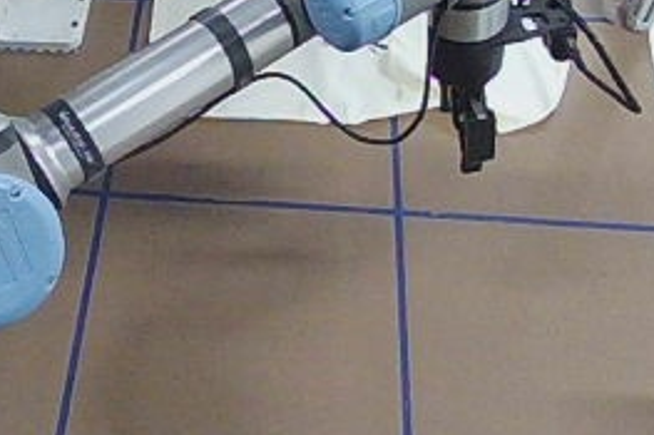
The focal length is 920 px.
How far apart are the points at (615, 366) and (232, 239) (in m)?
0.497
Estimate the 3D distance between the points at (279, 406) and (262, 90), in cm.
50.0
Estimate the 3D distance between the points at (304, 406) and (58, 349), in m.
0.306
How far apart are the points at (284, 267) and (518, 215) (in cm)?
32.8
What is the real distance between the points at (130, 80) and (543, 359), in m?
0.627
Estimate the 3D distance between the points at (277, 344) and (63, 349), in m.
0.261
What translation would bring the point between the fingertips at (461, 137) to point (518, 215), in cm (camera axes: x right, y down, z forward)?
13.4, 8.1, 22.6
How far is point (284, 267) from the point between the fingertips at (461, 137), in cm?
29.4
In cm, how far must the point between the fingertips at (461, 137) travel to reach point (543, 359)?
30.6
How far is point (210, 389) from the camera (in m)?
1.088
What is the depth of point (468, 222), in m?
1.229
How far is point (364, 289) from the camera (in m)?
1.165
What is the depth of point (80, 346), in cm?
111.9
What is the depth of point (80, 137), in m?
0.797
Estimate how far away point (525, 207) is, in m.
1.242
